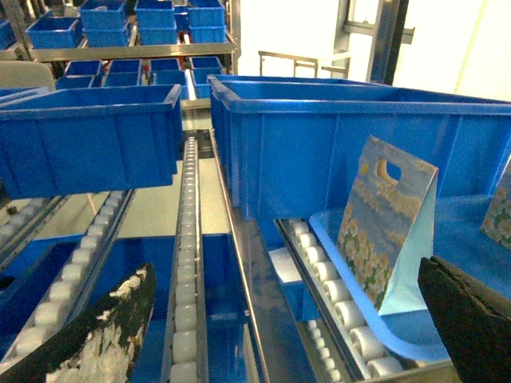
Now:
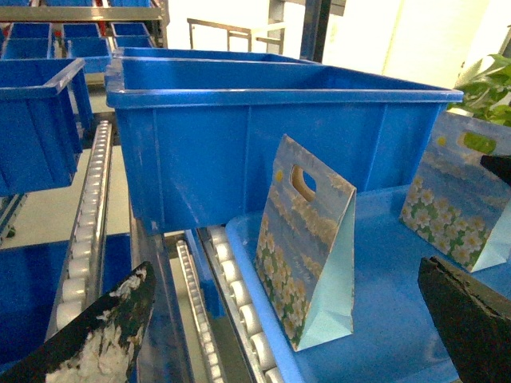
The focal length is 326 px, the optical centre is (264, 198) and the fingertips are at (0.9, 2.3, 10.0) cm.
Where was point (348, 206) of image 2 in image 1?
[430, 184]
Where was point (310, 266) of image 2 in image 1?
[394, 238]
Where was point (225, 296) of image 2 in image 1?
[310, 274]
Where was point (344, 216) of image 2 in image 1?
[427, 192]
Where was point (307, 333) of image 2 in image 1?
[388, 301]
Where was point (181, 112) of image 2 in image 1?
[282, 117]
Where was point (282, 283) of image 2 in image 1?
[364, 260]
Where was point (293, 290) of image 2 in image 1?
[376, 263]
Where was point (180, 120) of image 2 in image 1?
[280, 124]
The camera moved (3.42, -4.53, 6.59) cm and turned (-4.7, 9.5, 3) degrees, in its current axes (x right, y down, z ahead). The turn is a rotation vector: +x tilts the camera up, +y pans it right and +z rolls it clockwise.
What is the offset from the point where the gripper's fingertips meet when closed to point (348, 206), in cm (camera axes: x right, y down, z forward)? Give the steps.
Same point in image 1: (430, 184)
Lens distortion: small
With the camera's turn undone = (430, 184) rotated by (4.7, -9.5, -3) degrees = (366, 152)
Disparity in y = 152 - 206 = -54 px
Pixels from centre = 152 - 198 = -46 px
Depth = (focal length * move down - pixels from centre * move ahead) / disparity = (326 * (-4.53) - (-46) * 6.59) / (-54) = (-1476.78 - (-303.14)) / (-54) = -1173.64 / (-54) = 21.7 cm
Right of the camera = (x - centre x) * depth / focal length = (348 - 264) * 21.7 / 326 = 5.6 cm
Down from the camera = (y - centre y) * depth / focal length = (206 - 198) * 21.7 / 326 = 0.5 cm
Offset = (right, down, depth) - fingertips = (5.6, 0.5, 21.7) - (0.9, 2.3, 10.0) = (4.7, -1.8, 11.7) cm
Between the fingers? no
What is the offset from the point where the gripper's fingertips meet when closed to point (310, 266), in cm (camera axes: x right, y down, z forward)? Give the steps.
Same point in image 1: (394, 238)
Lens distortion: small
With the camera's turn undone = (394, 238) rotated by (4.7, -9.5, -3) degrees = (335, 205)
Disparity in y = 205 - 266 = -61 px
Pixels from centre = 205 - 198 = 7 px
Depth = (focal length * move down - pixels from centre * move ahead) / disparity = (326 * (-4.53) - 7 * 6.59) / (-61) = (-1476.78 - 46.13) / (-61) = -1522.91 / (-61) = 25.0 cm
Right of the camera = (x - centre x) * depth / focal length = (310 - 264) * 25.0 / 326 = 3.5 cm
Down from the camera = (y - centre y) * depth / focal length = (266 - 198) * 25.0 / 326 = 5.2 cm
Offset = (right, down, depth) - fingertips = (3.5, 5.2, 25.0) - (0.9, 2.3, 10.0) = (2.6, 2.9, 15.0) cm
Between the fingers? no
